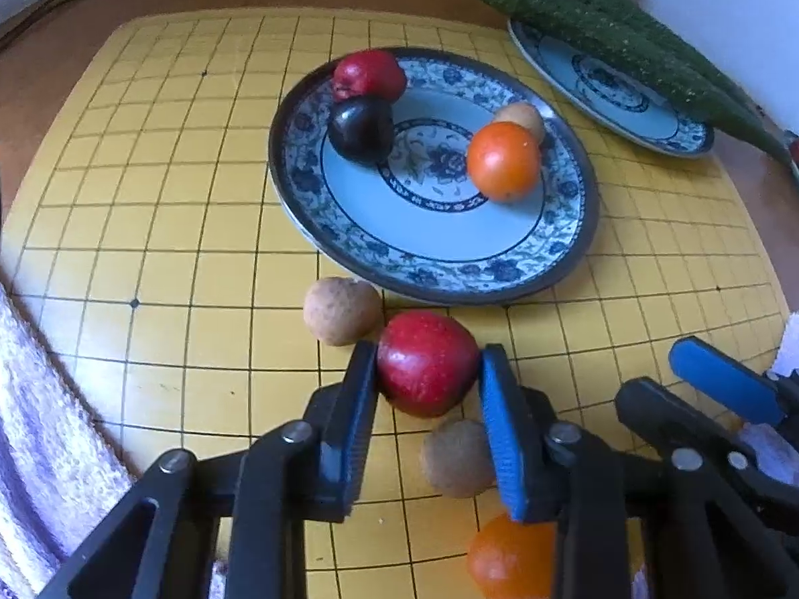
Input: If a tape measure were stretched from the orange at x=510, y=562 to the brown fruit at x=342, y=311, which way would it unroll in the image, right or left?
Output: left
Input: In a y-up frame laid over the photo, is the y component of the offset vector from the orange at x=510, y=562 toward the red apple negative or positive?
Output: positive
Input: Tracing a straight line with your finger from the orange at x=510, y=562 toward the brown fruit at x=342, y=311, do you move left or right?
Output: left
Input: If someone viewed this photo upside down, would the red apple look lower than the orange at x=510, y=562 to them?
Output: yes
